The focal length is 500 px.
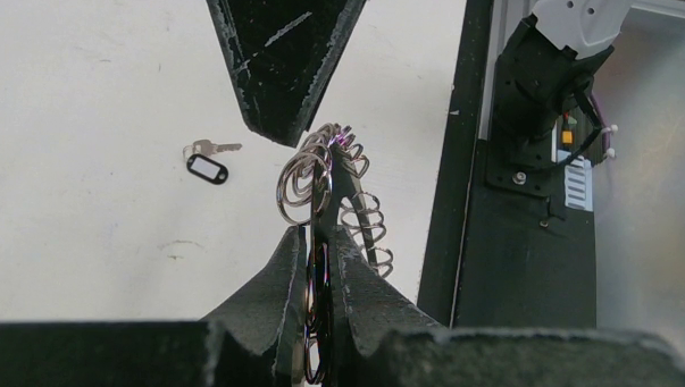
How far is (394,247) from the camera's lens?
490 millimetres

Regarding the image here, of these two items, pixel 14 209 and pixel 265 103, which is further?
pixel 14 209

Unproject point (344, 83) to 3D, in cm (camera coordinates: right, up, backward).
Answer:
(0.2, 13.2, -58.6)

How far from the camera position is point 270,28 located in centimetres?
10.9

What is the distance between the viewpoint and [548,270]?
0.489m

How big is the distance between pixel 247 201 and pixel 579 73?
35.0 centimetres

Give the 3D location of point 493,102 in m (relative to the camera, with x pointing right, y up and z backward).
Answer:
(0.179, 0.108, -0.585)

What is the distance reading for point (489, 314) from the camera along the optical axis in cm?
46.6

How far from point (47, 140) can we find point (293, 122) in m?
0.511

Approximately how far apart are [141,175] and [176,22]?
227 mm

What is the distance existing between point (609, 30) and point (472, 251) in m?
0.241

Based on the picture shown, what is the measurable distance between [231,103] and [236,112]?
0.015 m

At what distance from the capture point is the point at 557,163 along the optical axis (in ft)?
1.736

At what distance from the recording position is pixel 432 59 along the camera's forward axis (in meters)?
0.612

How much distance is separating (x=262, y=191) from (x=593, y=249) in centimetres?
34.1

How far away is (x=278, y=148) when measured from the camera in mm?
535

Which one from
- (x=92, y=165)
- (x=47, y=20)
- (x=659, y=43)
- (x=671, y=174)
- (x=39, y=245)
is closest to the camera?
(x=39, y=245)

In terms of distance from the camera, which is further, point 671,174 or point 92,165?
point 671,174

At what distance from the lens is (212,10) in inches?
4.31

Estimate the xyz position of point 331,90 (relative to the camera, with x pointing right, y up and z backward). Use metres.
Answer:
(-0.014, 0.122, -0.579)

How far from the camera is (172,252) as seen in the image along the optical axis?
0.472 meters

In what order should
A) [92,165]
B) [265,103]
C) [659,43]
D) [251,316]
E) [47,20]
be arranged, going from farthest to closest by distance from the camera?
1. [659,43]
2. [47,20]
3. [92,165]
4. [265,103]
5. [251,316]

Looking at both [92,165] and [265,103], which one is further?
[92,165]
